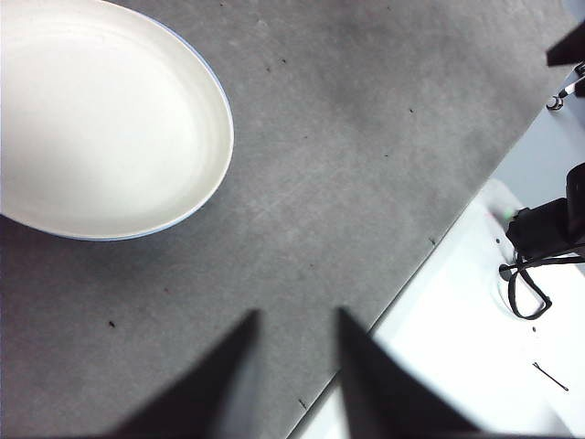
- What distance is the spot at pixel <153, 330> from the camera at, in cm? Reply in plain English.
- The spot at pixel <153, 330> sits about 30.3 centimeters away.
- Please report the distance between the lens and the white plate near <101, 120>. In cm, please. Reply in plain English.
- Roughly 32.9 centimeters.
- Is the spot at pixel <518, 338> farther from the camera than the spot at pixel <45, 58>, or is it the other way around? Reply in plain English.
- Farther: the spot at pixel <518, 338>
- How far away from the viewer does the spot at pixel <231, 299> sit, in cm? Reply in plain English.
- Close to 33.5 centimeters.
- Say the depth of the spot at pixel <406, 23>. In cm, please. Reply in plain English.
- 54.2 centimeters.
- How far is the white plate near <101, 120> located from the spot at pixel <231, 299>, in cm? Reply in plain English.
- Somewhere around 17.5 centimeters.
